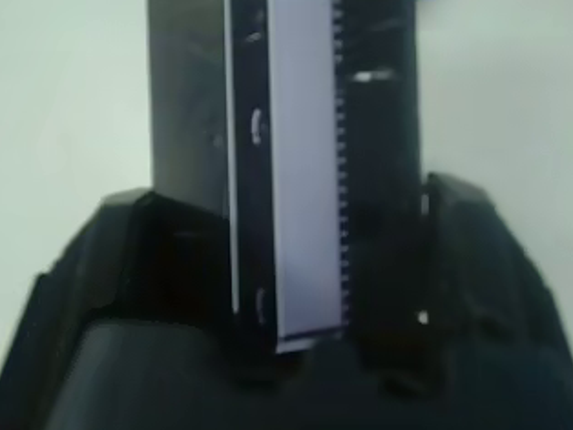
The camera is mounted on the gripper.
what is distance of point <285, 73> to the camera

9.8 cm

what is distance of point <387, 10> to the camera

10.1 cm

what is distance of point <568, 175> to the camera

17.4 cm

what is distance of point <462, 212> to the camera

9.1 cm

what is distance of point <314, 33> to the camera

10.0 cm

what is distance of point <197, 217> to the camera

10.1 cm

